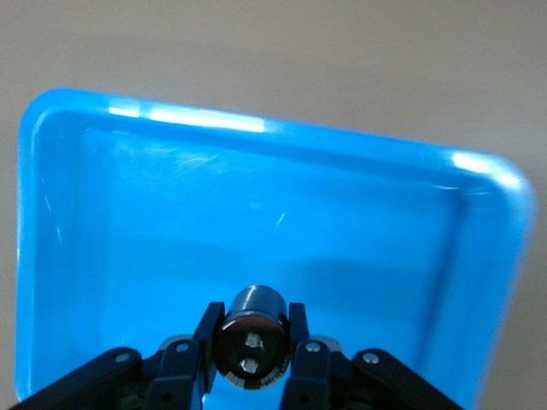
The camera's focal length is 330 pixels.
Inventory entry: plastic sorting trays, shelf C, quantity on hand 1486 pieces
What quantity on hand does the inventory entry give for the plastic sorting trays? The entry gives a quantity on hand of 1486 pieces.
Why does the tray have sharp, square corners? The tray's corners are actually rounded, not sharp and square.
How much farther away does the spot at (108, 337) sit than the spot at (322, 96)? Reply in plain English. by 4.7 cm
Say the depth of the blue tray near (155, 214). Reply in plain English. Roughly 24.9 cm.
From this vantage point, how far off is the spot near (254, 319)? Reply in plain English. 13.1 cm from the camera.
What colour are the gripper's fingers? Black
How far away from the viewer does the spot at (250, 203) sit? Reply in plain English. Depth: 24.0 cm.
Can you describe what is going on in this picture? A gripper is holding a dark, shiny cylindrical object with two metallic spots on its near end. Behind it is a shallow plastic tray with bright reflections along its rim, resting on a plain surface.
